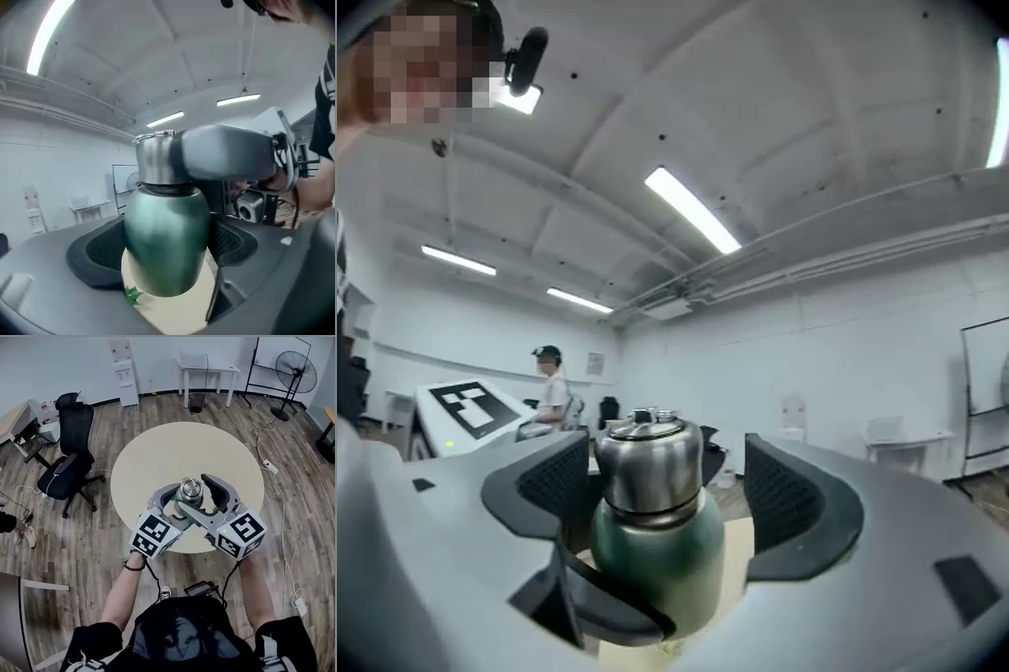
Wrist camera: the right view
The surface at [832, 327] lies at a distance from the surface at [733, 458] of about 2.20 m.
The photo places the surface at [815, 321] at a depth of 2.28 m.
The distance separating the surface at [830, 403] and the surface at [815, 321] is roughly 1.03 m.
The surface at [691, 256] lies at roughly 3.14 m from the camera.
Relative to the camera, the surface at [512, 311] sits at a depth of 3.44 m.
